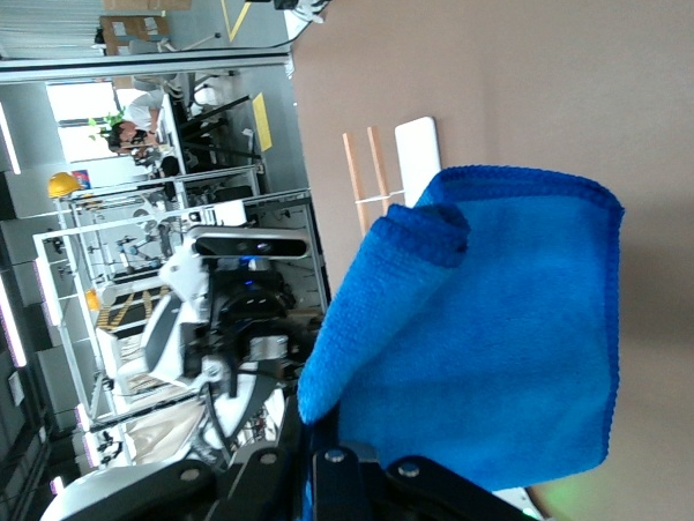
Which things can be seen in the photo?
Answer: A blue cloth, wooden sticks, a white rounded object, a robot arm, a seated person, a yellow hard hat and metal frames.
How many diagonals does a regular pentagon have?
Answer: Five diagonals.
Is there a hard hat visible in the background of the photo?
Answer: Yes, a yellow hard hat is visible in the background.
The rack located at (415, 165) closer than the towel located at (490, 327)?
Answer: no
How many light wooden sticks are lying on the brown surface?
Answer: Two sticks.
